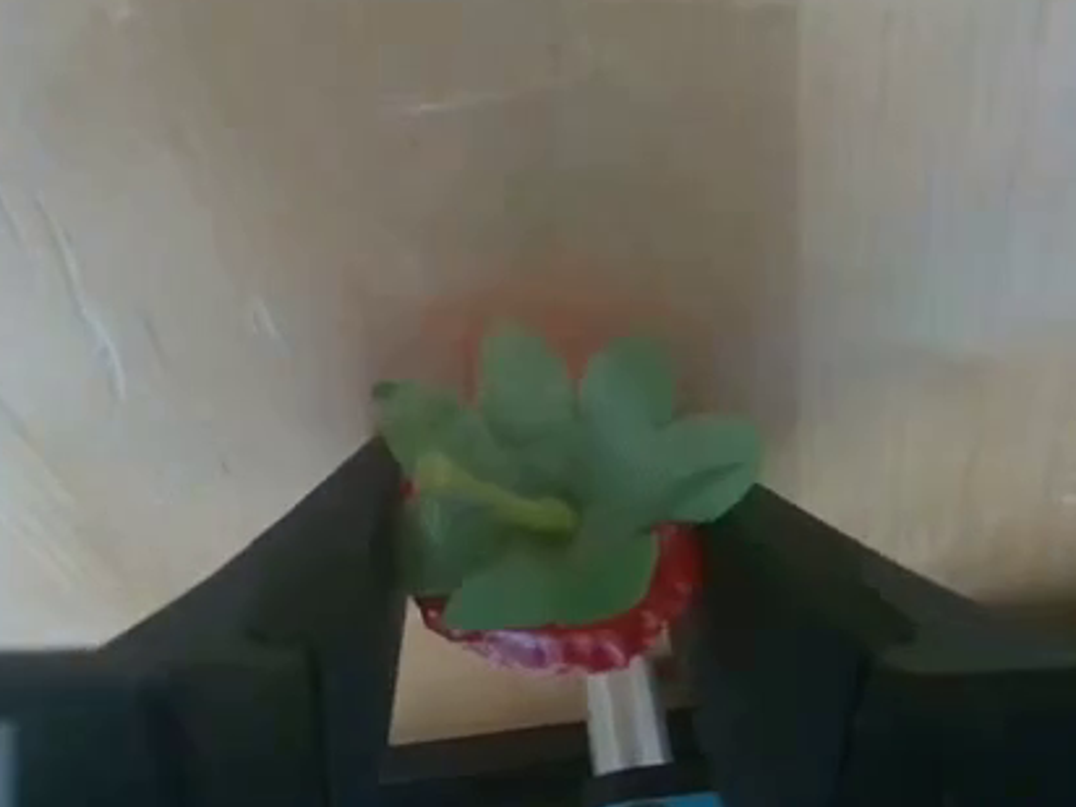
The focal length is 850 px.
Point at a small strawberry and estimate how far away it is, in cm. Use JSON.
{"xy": [562, 476], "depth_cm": 8.7}
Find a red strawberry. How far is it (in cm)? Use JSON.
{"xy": [557, 648], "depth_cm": 9.1}
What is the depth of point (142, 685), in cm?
3.4
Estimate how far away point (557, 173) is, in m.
0.08
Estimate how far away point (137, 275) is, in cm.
8.9
